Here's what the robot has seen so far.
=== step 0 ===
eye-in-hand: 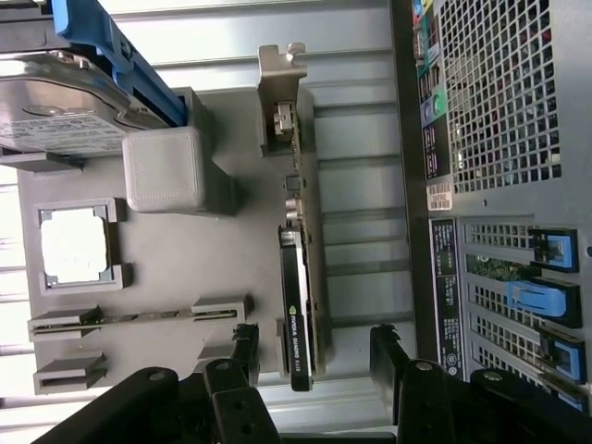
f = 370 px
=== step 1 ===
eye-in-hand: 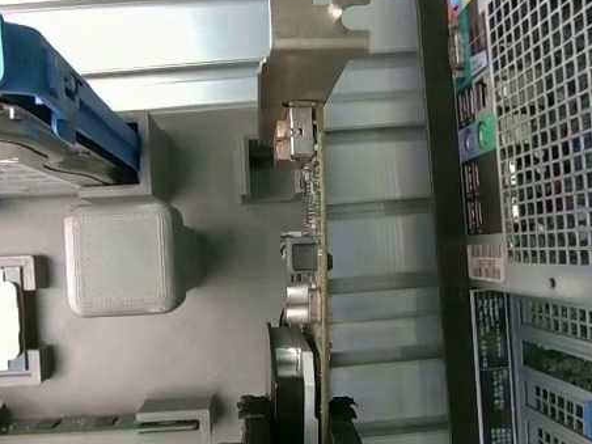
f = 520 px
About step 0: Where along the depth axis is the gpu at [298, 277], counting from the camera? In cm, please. 19.2 centimetres.
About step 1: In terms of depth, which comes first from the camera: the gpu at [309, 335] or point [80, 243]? Point [80, 243].
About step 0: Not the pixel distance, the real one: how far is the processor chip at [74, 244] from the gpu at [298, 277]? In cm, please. 16.5 centimetres.
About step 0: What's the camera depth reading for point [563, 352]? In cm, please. 13.4 centimetres.
